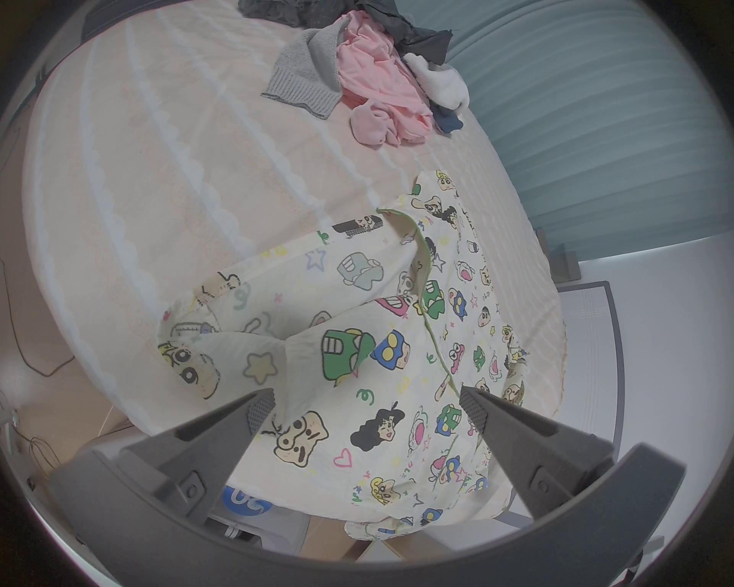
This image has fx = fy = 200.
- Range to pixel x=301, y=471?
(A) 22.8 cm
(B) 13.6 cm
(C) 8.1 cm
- (B) 13.6 cm
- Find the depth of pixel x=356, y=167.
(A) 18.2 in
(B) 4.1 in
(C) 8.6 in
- (C) 8.6 in
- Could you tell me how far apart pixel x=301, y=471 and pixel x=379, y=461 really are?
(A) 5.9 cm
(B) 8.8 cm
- (B) 8.8 cm
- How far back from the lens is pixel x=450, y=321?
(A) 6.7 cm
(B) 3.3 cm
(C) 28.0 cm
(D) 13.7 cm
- (C) 28.0 cm
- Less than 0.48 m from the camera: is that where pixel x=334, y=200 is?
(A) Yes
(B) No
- (A) Yes
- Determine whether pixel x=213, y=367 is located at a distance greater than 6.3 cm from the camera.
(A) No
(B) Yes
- (B) Yes
